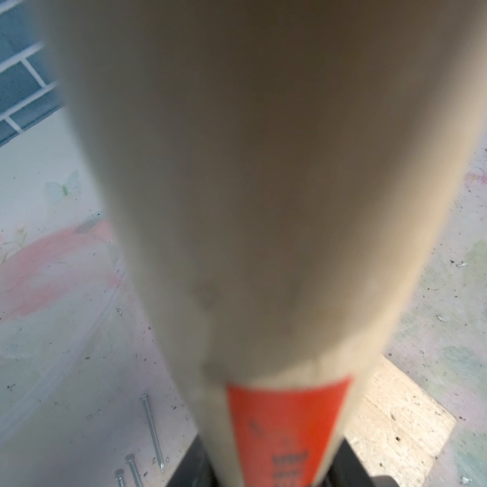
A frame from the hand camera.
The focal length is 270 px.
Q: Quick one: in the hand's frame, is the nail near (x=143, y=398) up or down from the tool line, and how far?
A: 12.2 cm down
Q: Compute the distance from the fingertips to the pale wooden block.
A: 14.9 cm
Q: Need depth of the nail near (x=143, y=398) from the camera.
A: 24.1 cm
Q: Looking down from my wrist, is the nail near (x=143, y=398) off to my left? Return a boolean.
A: true
